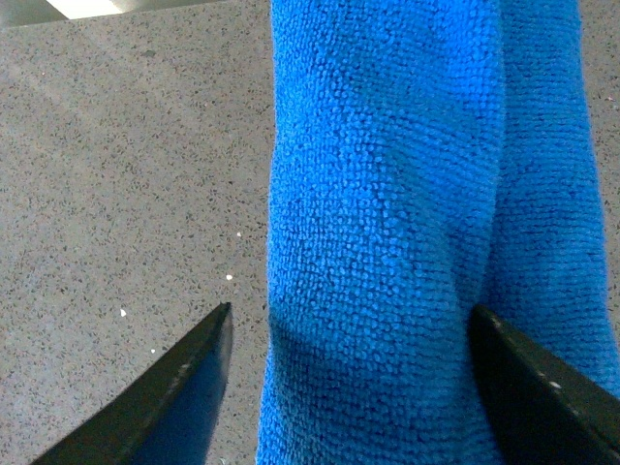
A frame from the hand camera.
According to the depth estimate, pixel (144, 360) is 0.27 meters from the camera.
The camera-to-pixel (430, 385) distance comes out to 0.08 meters.
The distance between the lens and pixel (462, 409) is 0.08 meters.
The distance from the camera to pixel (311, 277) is 0.09 meters.
